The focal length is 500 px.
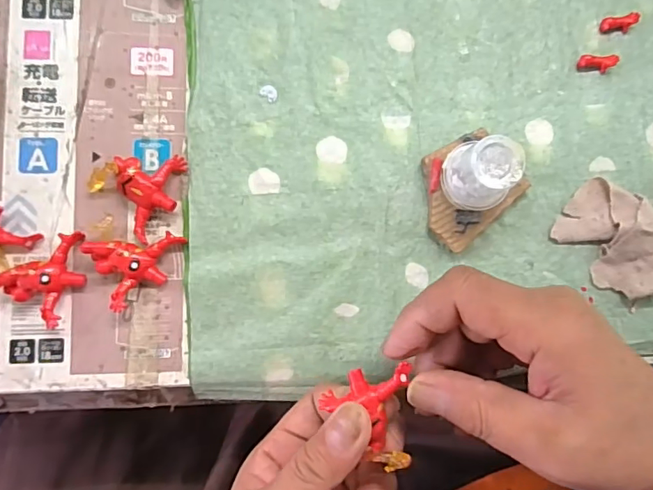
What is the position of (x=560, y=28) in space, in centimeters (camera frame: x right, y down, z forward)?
(14.7, -13.5, 29.2)

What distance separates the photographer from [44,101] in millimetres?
291

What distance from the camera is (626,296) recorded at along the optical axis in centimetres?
27.6

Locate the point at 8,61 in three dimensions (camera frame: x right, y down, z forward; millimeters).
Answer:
(-174, -102, 293)

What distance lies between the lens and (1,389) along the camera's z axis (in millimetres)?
284

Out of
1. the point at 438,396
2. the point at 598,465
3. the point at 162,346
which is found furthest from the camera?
the point at 162,346

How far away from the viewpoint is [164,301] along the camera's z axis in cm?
28.5

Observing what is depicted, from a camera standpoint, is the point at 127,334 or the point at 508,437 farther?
the point at 127,334

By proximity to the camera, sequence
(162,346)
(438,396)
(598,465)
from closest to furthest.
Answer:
(598,465) < (438,396) < (162,346)

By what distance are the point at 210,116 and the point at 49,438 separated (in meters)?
0.32

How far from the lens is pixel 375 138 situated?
289mm

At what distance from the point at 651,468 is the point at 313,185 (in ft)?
0.68

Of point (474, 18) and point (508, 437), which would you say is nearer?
point (508, 437)

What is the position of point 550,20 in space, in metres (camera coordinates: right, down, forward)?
(0.140, -0.140, 0.293)

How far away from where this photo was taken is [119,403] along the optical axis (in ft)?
0.97

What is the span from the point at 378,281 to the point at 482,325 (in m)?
0.09

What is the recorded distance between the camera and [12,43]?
293mm

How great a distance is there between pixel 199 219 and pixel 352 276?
3.60 inches

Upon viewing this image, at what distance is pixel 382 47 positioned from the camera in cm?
29.2

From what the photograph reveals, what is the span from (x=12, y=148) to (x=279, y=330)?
17.7 cm

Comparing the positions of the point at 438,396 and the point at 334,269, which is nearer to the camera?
the point at 438,396

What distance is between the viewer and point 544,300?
19.3cm

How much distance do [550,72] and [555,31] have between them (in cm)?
2.7
